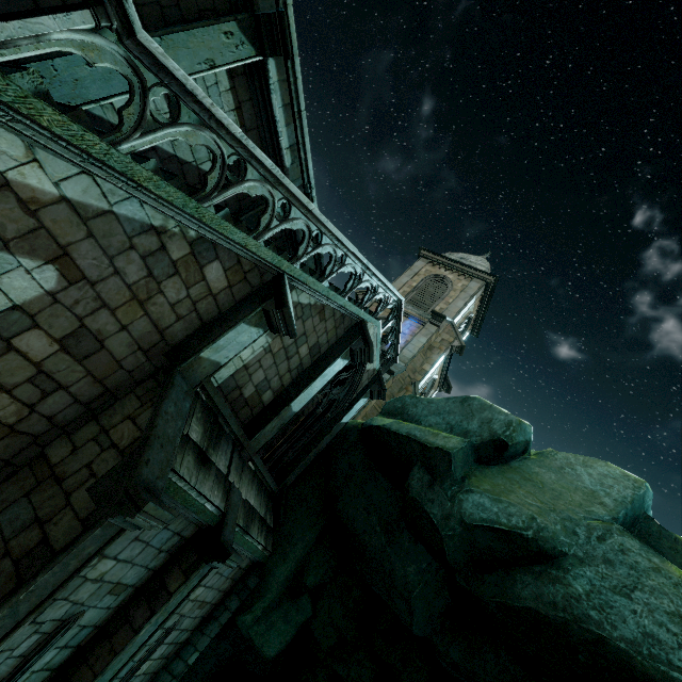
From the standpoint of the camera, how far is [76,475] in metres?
4.19

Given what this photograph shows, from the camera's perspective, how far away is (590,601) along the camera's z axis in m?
5.49

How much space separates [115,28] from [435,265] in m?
22.6

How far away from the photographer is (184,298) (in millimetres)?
5172

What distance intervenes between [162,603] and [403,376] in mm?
13537

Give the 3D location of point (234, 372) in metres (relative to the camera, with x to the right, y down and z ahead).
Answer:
(-2.12, 0.63, 6.81)

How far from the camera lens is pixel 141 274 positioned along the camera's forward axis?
14.7 feet

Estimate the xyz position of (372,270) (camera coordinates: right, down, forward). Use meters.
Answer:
(0.80, -1.80, 8.68)

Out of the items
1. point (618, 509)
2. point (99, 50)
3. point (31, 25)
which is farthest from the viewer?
point (618, 509)

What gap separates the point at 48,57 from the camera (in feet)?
14.8

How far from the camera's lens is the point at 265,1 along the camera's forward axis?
20.4 feet

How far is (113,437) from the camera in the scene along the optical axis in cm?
450

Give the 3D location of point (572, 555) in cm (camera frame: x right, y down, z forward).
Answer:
(412, 382, 607)

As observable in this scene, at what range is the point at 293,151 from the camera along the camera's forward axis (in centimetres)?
821

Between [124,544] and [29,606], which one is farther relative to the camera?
[124,544]

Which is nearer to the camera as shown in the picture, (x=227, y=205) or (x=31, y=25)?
(x=31, y=25)

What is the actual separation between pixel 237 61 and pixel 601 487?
433 inches

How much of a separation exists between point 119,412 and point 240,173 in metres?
3.77

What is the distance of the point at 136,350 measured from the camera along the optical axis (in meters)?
4.95

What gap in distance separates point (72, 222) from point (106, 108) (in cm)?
306

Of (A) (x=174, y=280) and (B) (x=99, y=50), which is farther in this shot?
(A) (x=174, y=280)

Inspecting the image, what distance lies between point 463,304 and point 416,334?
4597mm

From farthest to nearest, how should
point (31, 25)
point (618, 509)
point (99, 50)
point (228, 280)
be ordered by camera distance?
point (618, 509), point (228, 280), point (99, 50), point (31, 25)
